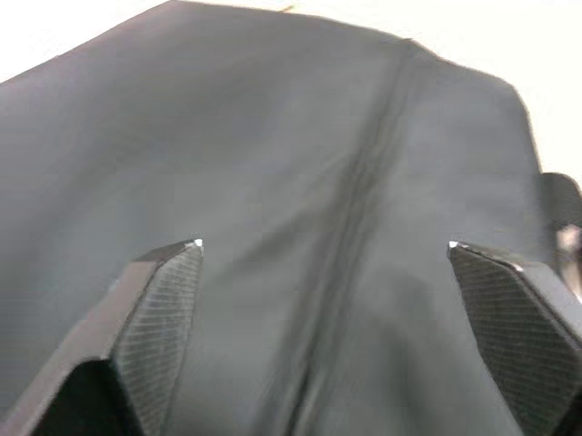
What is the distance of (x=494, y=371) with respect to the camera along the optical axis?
0.080 meters

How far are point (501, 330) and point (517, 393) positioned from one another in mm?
13

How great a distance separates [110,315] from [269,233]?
78 mm

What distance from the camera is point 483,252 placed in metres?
0.086

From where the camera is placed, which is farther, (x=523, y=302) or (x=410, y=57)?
(x=410, y=57)

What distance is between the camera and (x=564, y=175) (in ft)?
0.618

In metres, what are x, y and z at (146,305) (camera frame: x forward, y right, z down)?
(0.066, -0.027, 0.017)

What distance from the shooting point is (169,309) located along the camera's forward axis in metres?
0.076

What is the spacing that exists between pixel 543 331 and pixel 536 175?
158 mm

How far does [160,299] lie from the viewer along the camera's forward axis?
7.2 cm

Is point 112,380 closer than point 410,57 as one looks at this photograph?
Yes

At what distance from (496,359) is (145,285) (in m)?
0.077

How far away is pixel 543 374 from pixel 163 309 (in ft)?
0.240

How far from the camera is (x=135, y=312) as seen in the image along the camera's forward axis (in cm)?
6.3

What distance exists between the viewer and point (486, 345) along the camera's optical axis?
82 mm

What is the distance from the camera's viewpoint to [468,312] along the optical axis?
0.298 feet

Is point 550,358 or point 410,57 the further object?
point 410,57

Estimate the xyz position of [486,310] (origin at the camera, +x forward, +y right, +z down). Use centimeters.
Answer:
(8.1, 4.5, 2.2)

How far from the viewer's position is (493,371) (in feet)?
0.266

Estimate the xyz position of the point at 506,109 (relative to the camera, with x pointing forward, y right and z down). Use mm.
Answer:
(233, 142, -71)
